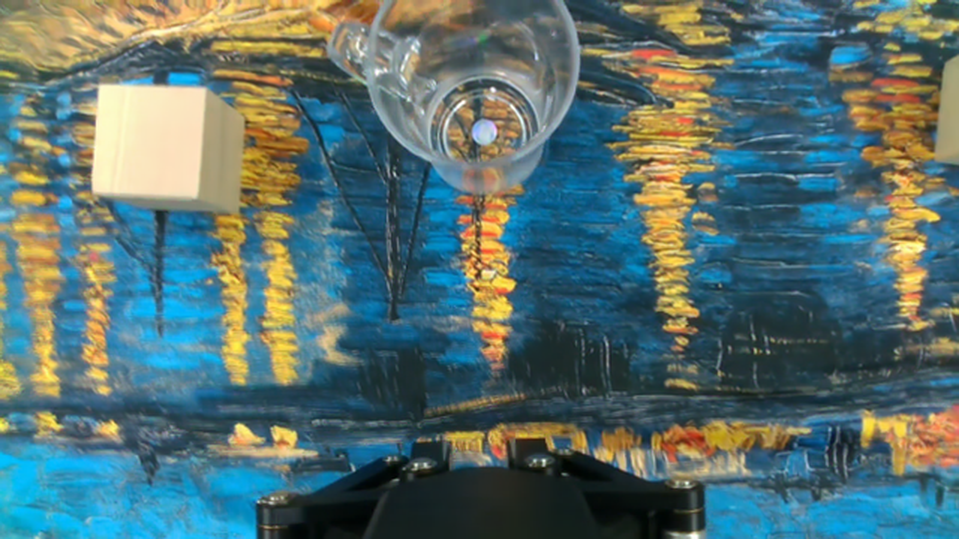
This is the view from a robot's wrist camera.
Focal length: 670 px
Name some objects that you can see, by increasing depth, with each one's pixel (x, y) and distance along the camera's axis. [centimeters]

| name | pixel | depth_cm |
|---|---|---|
| beige wooden cube | [158, 147] | 36.2 |
| clear glass mug | [477, 90] | 41.4 |

